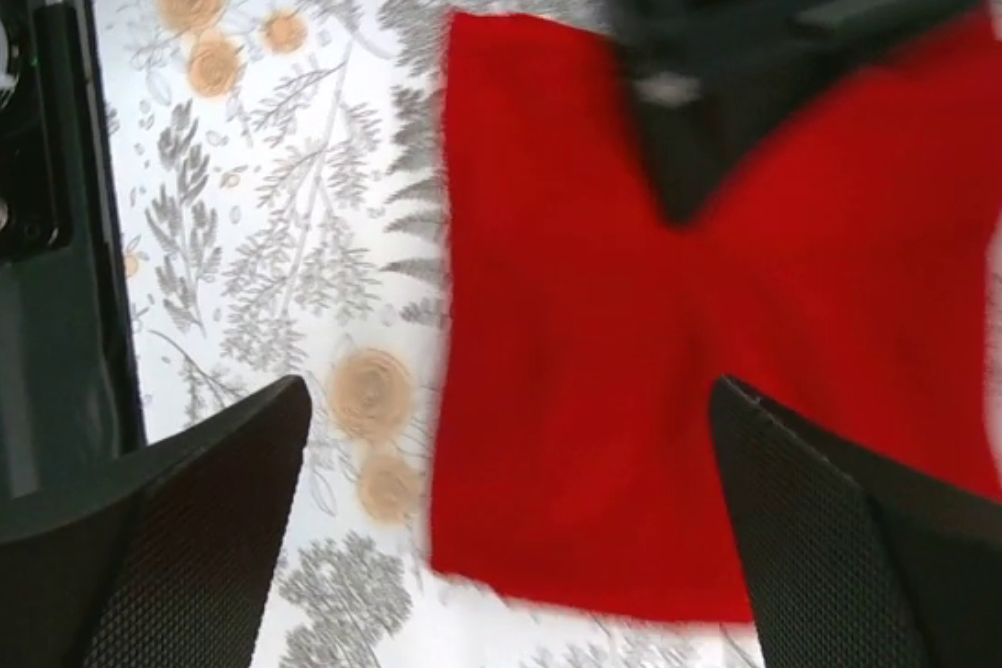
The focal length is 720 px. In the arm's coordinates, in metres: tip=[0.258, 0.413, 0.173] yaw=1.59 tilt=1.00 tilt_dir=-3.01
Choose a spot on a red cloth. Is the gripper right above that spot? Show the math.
Red cloth: pixel (826, 283)
Going straight down, the gripper lands at: (581, 387)
Offset right in the picture ≈ 0.091 m
Offset up in the picture ≈ 0.036 m
Picture right, in the arm's axes = (cos(yaw), sin(yaw)) = (cos(1.59), sin(1.59)) = (-0.019, 1.000)
Picture up, in the arm's axes = (-sin(yaw), cos(yaw)) = (-1.000, -0.019)
Move = offset right × picture right + offset up × picture up = 0.091 × (-0.019, 1.000) + 0.036 × (-1.000, -0.019) = (-0.038, 0.090) m
Target = tip + move = (0.258, 0.413) + (-0.038, 0.090) = (0.220, 0.503) m
Length of the move = √((-0.038)² + 0.090²) = 0.098 m
Lined up (within 0.02 m)? 0.098 ≥ 0.02, so no
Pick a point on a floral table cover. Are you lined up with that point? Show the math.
Floral table cover: pixel (270, 35)
Going straight down, the gripper lands at: (581, 387)
Offset right in the picture ≈ -0.144 m
Offset up in the picture ≈ 0.165 m
Picture right, in the arm's axes = (cos(yaw), sin(yaw)) = (cos(1.59), sin(1.59)) = (-0.019, 1.000)
Picture up, in the arm's axes = (-sin(yaw), cos(yaw)) = (-1.000, -0.019)
Move = offset right × picture right + offset up × picture up = -0.144 × (-0.019, 1.000) + 0.165 × (-1.000, -0.019) = (-0.162, -0.147) m
Target = tip + move = (0.258, 0.413) + (-0.162, -0.147) = (0.096, 0.266) m
Length of the move = √((-0.162)² + (-0.147)²) = 0.219 m
Lined up (within 0.02 m)? 0.219 ≥ 0.02, so no
